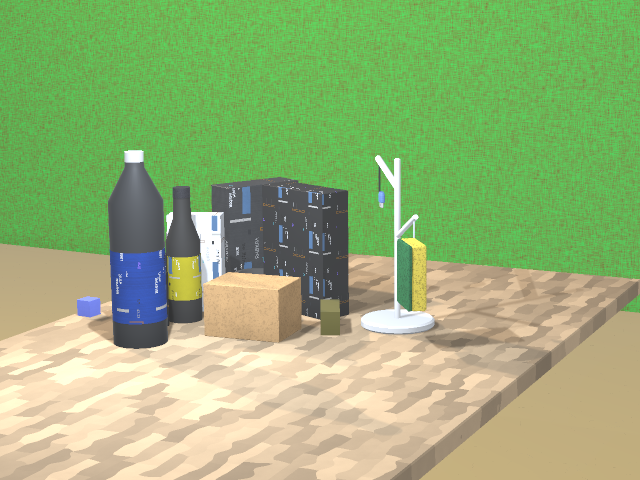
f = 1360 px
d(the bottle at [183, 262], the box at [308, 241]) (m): 0.22
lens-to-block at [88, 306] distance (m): 2.38
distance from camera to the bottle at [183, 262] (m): 2.31
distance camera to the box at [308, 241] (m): 2.34
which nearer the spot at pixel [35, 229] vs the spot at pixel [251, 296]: spot at pixel [251, 296]
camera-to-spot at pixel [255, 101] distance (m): 5.91
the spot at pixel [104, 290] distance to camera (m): 5.72
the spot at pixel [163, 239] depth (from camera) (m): 2.18
